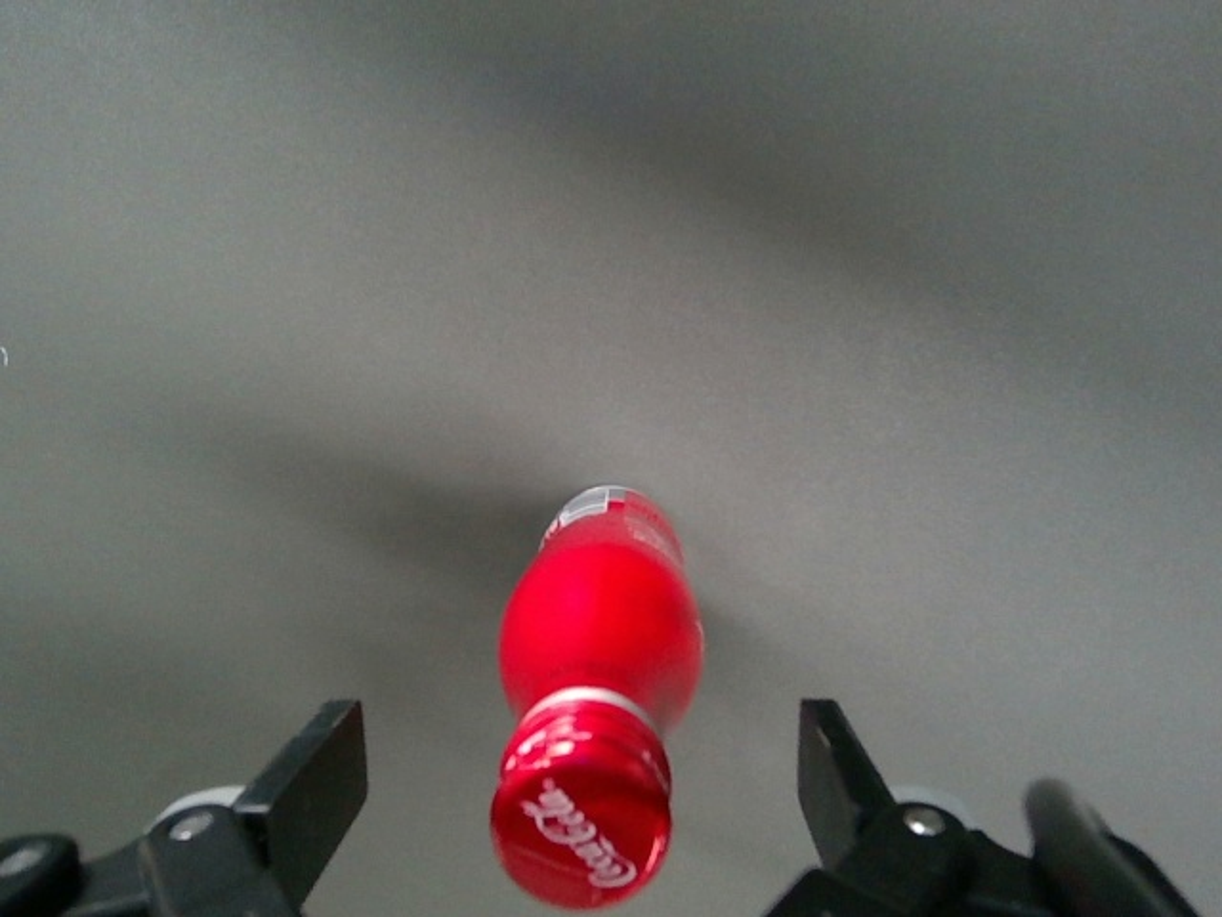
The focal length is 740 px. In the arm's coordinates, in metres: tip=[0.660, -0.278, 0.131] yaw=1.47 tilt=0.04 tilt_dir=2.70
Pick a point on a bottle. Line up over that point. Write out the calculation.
Bottle: pixel (600, 631)
Spot straight below the gripper: (573, 712)
Error right in the picture: about 0.006 m
Error up in the picture: about 0.020 m
Picture right, in the arm's axes = (cos(yaw), sin(yaw)) = (cos(1.47), sin(1.47)) = (0.101, 0.995)
Picture up, in the arm's axes = (-sin(yaw), cos(yaw)) = (-0.995, 0.101)
Move = error right * picture right + error up * picture up = 0.006 * (0.101, 0.995) + 0.020 * (-0.995, 0.101) = (-0.019, 0.008) m
New position = tip + move = (0.660, -0.278) + (-0.019, 0.008) = (0.641, -0.270) m
Distance to move = sqrt((-0.019)^2 + 0.008^2) = 0.021 m
Lined up before moving (within 0.02 m)? 0.021 >= 0.02, so no
